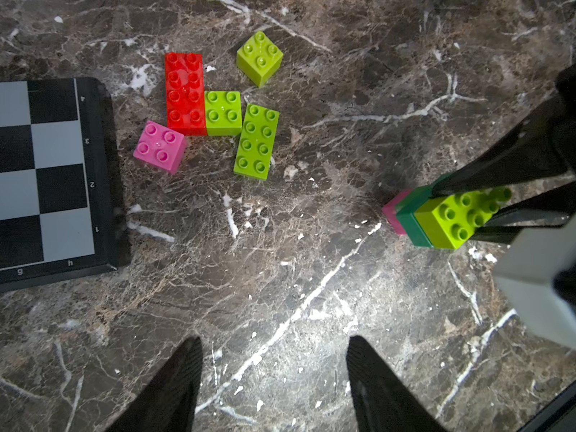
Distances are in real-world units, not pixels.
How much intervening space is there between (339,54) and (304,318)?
25.8cm

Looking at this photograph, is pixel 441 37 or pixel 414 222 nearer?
pixel 414 222

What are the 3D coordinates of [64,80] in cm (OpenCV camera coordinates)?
(-17.1, -9.7, 17.0)

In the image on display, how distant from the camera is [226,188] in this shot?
8.80 inches

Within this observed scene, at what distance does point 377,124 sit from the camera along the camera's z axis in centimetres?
26.6

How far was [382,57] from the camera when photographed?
0.274 metres

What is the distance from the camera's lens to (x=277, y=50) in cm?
22.2

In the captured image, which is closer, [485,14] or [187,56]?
[187,56]

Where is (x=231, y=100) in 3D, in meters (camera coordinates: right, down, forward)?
(-0.051, -0.095, 0.207)

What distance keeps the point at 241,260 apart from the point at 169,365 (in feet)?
0.483

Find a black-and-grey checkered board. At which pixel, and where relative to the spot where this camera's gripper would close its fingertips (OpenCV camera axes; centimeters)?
[12,175], offset (-19.1, -7.5, 6.2)

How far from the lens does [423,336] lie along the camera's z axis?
26.2 centimetres

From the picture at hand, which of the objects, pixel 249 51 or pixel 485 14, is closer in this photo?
pixel 249 51

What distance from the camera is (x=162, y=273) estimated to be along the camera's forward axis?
20.5 centimetres

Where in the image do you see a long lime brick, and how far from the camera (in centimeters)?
(255, 141), 22.3 centimeters

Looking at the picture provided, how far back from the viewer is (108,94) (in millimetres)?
203

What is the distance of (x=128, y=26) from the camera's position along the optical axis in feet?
0.691

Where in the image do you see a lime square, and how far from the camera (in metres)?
(223, 112), 0.208 metres

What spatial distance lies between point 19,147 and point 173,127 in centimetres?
10.8

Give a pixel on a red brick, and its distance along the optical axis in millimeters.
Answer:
[185,94], 201 millimeters

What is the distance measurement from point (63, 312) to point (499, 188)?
0.347 m

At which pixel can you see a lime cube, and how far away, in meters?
(259, 56), 0.216 meters
